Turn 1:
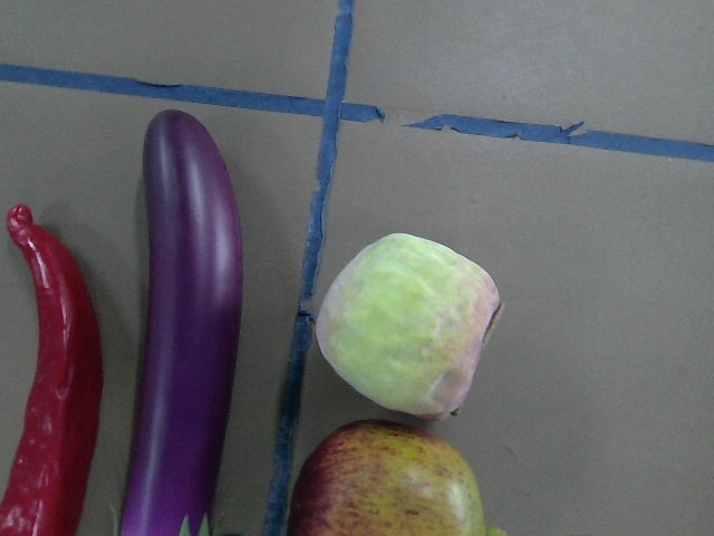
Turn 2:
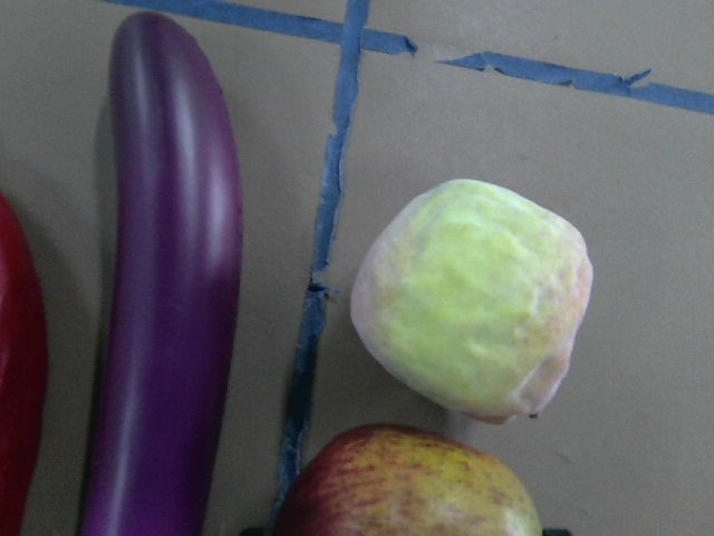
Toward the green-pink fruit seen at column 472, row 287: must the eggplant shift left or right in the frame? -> right
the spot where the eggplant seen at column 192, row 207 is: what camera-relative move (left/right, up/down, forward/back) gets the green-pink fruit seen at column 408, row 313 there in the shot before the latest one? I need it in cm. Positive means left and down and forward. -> [9.5, -4.4, 5.0]
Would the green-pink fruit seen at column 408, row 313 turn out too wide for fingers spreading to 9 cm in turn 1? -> no
